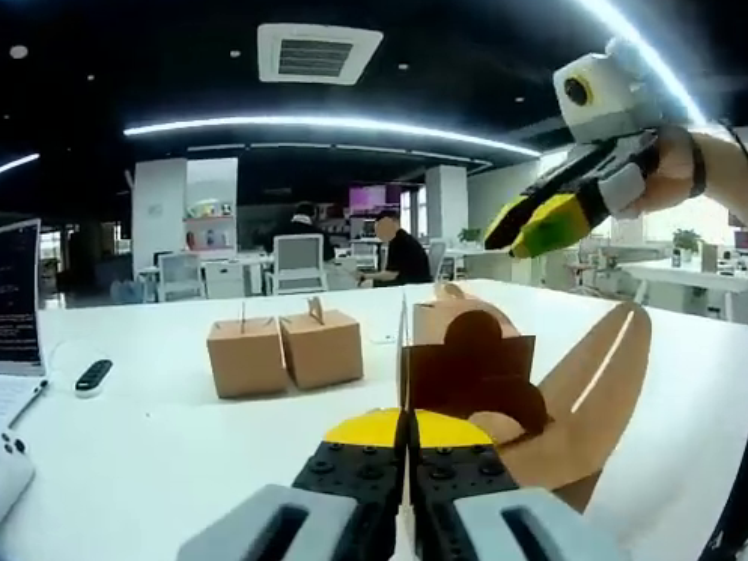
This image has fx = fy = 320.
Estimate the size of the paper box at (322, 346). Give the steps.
Real span ≈ 12.0 cm
Endpoints: (314, 298), (329, 384)
Span in pixels = √((329 - 314)² + (384 - 298)²) = 87 px
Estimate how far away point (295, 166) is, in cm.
525.3
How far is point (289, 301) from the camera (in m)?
0.998
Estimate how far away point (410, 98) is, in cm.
325.2
